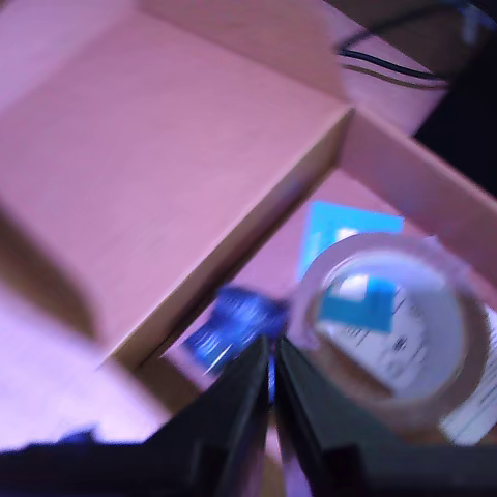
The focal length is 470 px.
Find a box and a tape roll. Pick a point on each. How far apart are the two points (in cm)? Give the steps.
Box: pixel (128, 178), depth ≈ 26.8 cm
Tape roll: pixel (420, 268), depth ≈ 27.5 cm
Offset across the image ≈ 17.6 cm
Depth offset = 27.5 - 26.8 = 0.7 cm
Distance = √(offset across the image² + depth offset²) = √(17.6² + 0.7²) = 17.6 cm
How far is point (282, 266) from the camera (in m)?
0.32
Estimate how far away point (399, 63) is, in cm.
38.0
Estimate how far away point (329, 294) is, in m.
0.29
